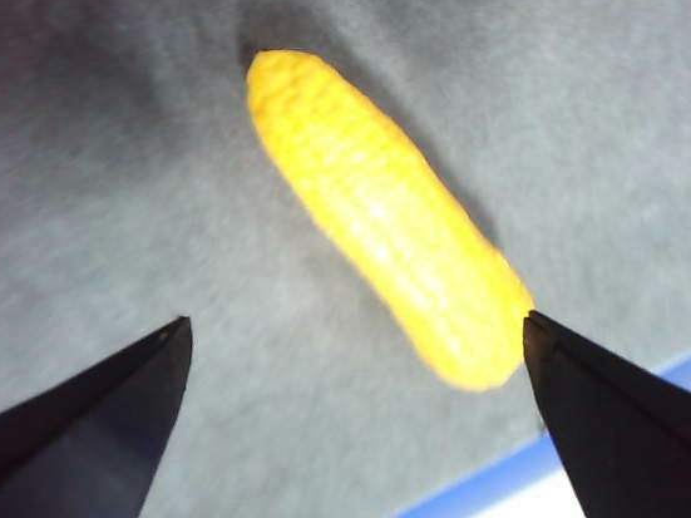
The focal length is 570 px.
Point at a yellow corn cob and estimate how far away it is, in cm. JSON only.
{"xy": [356, 172], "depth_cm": 16.3}
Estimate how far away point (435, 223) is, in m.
0.173
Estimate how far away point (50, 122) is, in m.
0.170
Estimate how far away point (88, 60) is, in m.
0.169
